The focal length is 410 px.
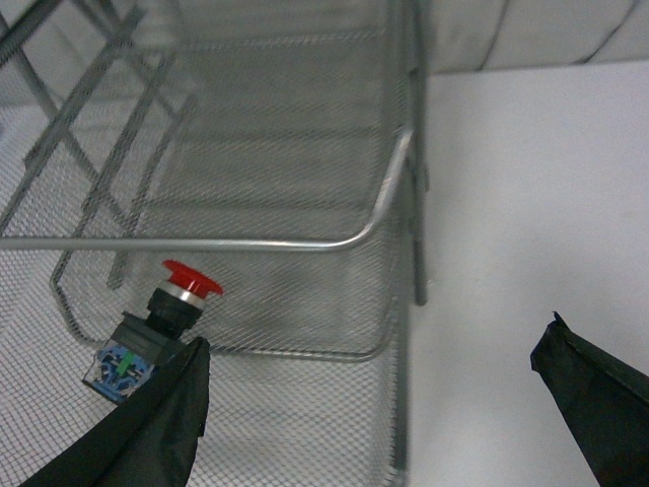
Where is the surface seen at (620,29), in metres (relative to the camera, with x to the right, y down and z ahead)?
(0.301, -0.223, 0.408)

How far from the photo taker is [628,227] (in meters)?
0.361

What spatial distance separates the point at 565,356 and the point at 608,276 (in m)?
0.310

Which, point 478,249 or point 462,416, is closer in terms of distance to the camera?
point 462,416

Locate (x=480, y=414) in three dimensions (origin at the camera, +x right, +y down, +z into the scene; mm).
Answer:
(113, 121, 292)

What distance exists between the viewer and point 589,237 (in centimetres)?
36.1

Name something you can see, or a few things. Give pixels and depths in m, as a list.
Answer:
- button (152, 326): 0.239 m

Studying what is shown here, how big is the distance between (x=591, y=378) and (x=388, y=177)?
12.1cm

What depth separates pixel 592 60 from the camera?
1.446 feet

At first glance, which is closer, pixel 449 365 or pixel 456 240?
pixel 449 365

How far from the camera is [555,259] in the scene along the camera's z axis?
35.4 centimetres

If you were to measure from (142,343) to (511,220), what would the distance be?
0.331 m

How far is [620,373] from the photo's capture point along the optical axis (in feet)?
0.255

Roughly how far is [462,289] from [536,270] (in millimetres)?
68

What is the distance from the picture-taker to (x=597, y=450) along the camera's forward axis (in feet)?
0.269

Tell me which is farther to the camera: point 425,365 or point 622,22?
point 622,22

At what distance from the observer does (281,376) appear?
318 millimetres

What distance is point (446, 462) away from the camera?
277mm
